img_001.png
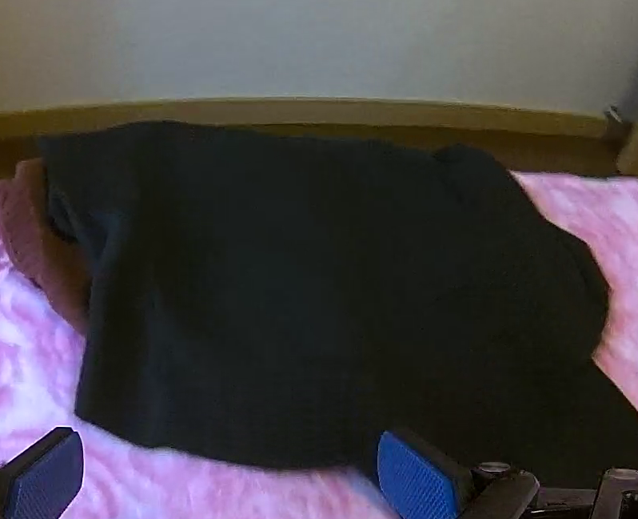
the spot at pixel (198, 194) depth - 39 centimeters.
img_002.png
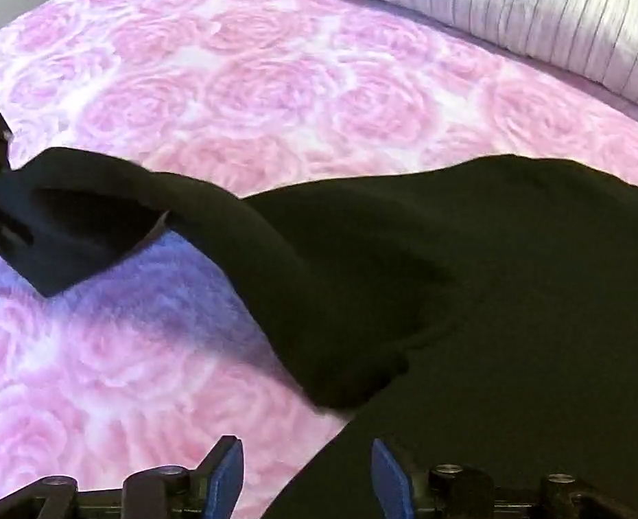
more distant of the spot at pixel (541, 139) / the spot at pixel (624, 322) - The spot at pixel (541, 139).
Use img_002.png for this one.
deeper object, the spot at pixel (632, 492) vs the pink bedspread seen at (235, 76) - The pink bedspread seen at (235, 76).
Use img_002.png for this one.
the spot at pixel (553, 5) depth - 40 centimeters.
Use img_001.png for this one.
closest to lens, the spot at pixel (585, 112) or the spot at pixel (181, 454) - The spot at pixel (181, 454).
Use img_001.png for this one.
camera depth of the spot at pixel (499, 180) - 48 centimeters.
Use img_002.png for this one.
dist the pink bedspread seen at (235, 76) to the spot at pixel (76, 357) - 27 centimeters.
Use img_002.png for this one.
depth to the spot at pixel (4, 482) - 22 centimeters.
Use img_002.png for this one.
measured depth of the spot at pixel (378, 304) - 28 centimeters.
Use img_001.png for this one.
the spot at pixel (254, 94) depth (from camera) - 117 centimeters.
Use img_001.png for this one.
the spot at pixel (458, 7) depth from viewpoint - 105 centimeters.
